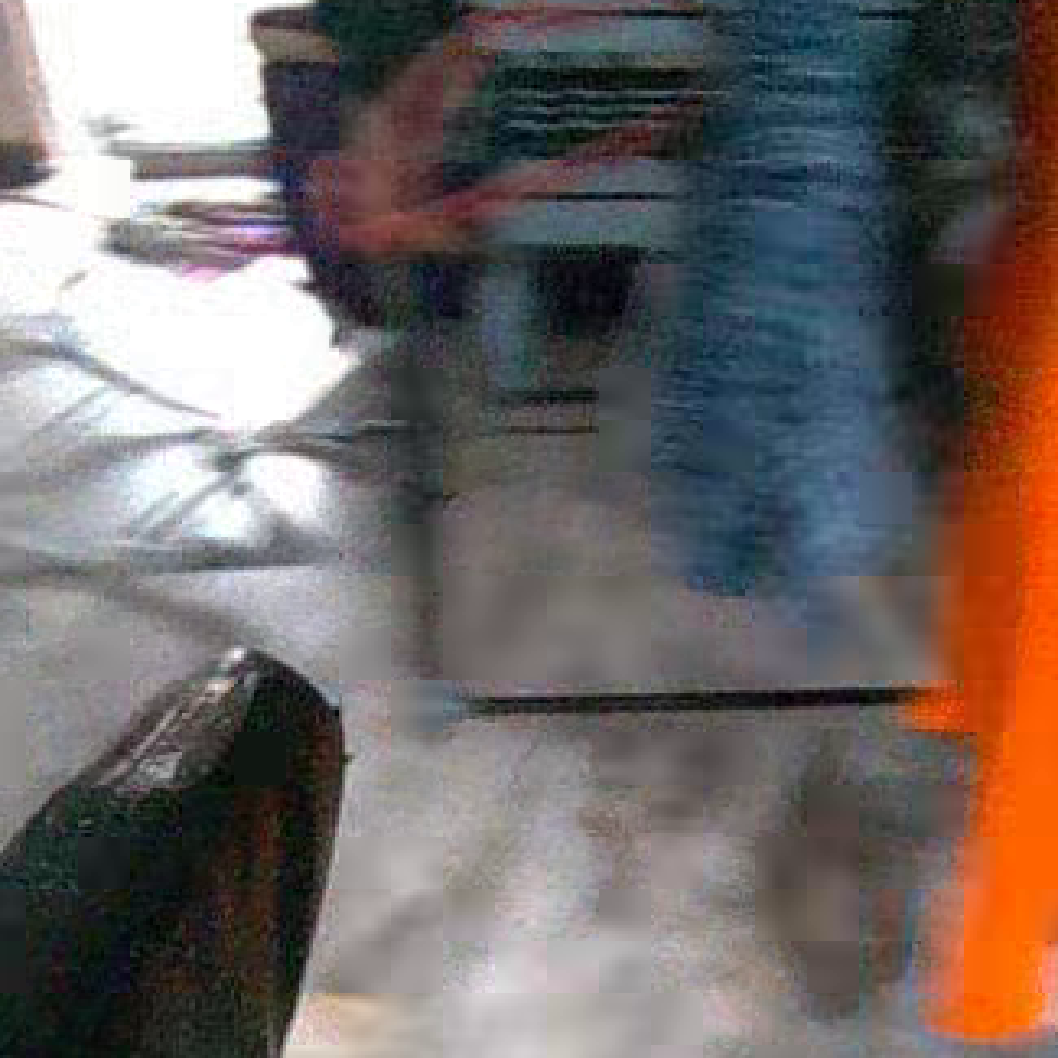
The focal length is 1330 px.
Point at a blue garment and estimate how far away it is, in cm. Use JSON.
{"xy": [786, 473], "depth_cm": 65.4}
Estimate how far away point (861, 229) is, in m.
0.609
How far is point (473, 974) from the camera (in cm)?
107.9
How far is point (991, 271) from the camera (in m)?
0.735
